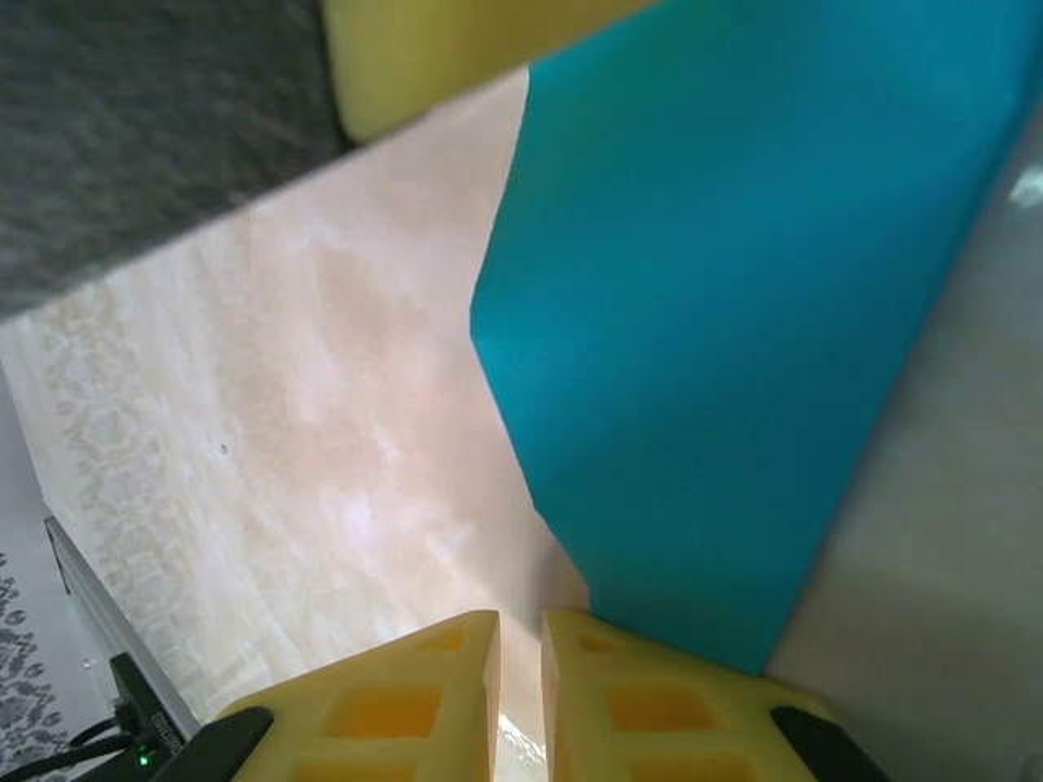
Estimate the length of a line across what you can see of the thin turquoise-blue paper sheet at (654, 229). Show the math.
Real size: about 4.4 cm
Endpoints: (513, 161), (909, 351)
Size in pixels = sqrt((909 - 513)^2 + (351 - 161)^2) = 439 px
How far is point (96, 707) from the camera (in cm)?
61.7
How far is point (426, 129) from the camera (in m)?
0.085
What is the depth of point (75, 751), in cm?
35.6
